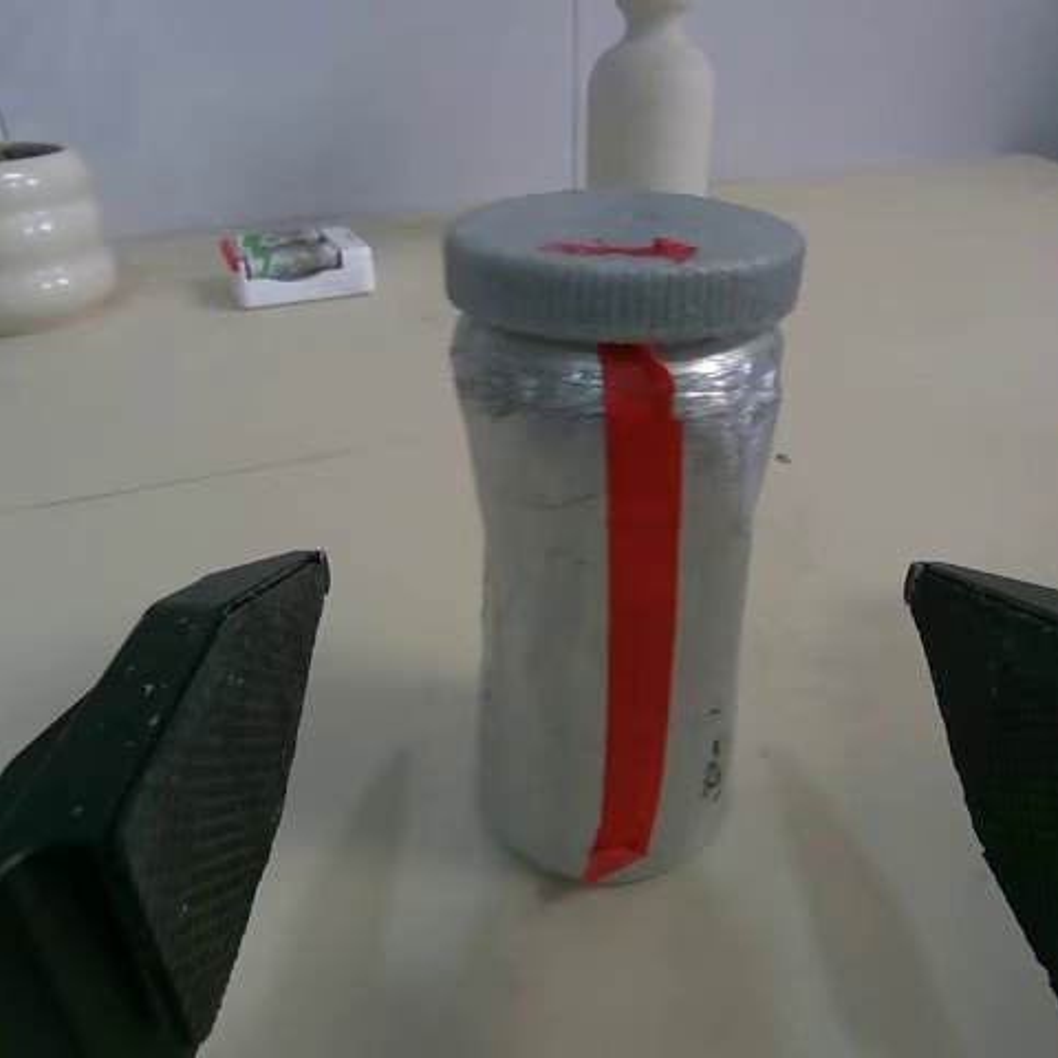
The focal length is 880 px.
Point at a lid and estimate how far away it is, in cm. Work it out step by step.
Position in the image: (585, 265)
Edge pixels: (446, 266), (801, 266)
Size in the image = 801 − 446 = 355 px
True size ≈ 3.9 cm
Distance = focal length × true size / size in the image = 880 × 3.9 / 355 = 9.7 cm
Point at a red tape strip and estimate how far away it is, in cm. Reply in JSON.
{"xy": [642, 428], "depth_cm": 9.4}
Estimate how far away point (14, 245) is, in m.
0.387
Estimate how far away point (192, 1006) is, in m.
0.066
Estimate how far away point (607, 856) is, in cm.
13.2
